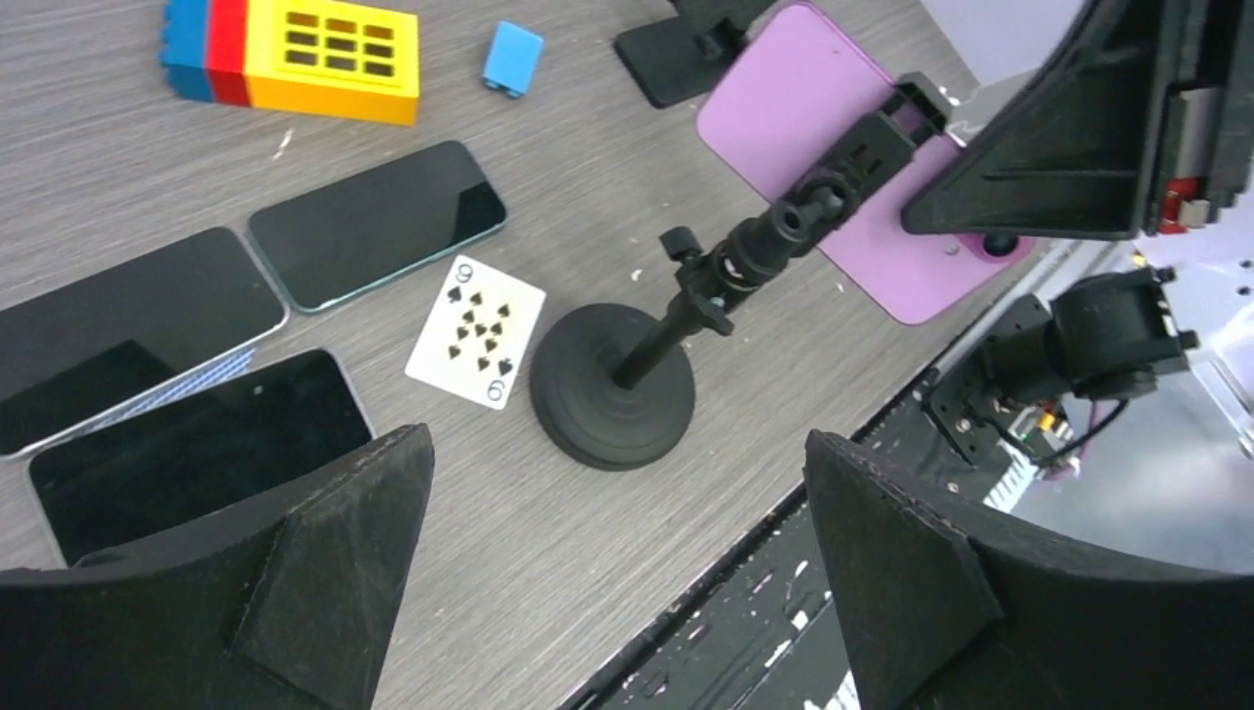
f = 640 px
What gripper opening do I need for the phone at (351, 235)?
[1] 1.6 cm
[2] 3.3 cm
[3] 7.0 cm
Answer: 3
What's your best estimate of how long the phone at (351, 235) is?
[1] 14.5 cm
[2] 8.0 cm
Answer: 1
Estimate the distance that separates the phone at (351, 235) and the blue brick at (515, 45).
[1] 17.9 cm
[2] 39.8 cm
[3] 26.7 cm
[4] 12.0 cm
Answer: 1
